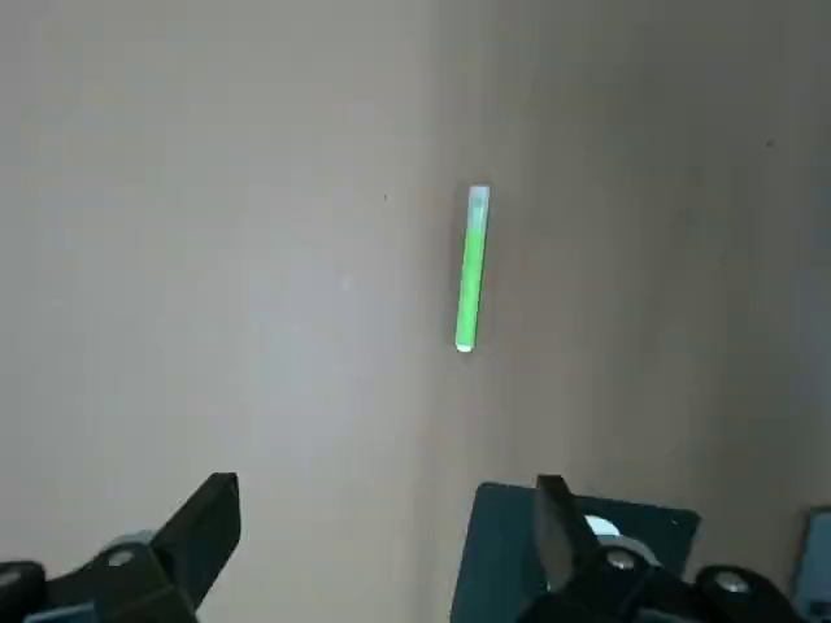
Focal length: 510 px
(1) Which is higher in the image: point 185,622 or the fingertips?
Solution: the fingertips
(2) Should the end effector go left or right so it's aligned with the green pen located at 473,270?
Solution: right
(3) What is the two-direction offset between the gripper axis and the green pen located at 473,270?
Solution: right by 1.9 in; up by 2.2 in
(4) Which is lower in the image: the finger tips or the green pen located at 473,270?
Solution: the finger tips
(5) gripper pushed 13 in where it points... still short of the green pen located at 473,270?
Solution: no
